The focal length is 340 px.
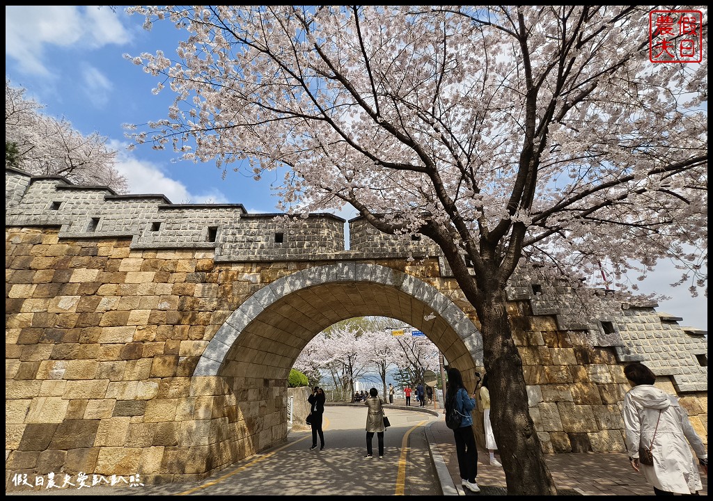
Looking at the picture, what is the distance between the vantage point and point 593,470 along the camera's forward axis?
5.43 meters

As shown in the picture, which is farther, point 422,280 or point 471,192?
point 422,280

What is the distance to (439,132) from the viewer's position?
19.7 feet

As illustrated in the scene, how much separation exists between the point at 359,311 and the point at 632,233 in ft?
23.2

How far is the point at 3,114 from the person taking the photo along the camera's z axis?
5.01m

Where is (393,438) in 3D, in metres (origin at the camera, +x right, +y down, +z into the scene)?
(1.11, 5.72, 10.34)

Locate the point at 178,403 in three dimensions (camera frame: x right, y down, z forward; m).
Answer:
(-3.53, 3.05, 6.77)

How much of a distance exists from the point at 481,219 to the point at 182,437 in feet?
22.6

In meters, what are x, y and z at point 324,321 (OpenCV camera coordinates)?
(-0.99, 2.23, 10.62)

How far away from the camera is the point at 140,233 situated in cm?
819

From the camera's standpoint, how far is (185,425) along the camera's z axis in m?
6.62

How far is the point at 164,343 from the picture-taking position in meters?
7.20

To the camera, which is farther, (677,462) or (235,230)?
(235,230)

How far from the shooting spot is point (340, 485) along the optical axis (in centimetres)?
554

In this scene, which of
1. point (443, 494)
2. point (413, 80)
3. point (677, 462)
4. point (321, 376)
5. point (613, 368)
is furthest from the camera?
point (321, 376)

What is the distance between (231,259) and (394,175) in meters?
4.26

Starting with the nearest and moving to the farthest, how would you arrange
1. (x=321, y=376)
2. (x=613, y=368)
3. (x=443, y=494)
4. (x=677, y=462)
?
1. (x=677, y=462)
2. (x=443, y=494)
3. (x=613, y=368)
4. (x=321, y=376)

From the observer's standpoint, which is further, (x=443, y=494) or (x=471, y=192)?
(x=471, y=192)

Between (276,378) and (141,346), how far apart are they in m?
4.25

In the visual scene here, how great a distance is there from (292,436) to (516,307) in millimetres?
9283

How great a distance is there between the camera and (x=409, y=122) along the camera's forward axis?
627 cm

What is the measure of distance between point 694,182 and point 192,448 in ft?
32.5

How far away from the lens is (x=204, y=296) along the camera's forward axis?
7.70 meters
